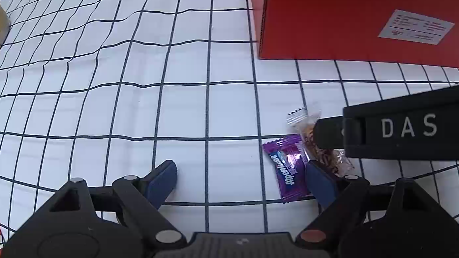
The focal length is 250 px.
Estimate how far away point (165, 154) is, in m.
0.166
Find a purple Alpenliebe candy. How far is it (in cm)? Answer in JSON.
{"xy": [287, 152], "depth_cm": 16.4}
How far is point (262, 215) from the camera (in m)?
0.148
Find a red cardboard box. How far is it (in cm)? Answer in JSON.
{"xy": [321, 5], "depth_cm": 15.3}
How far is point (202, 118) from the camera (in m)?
0.181
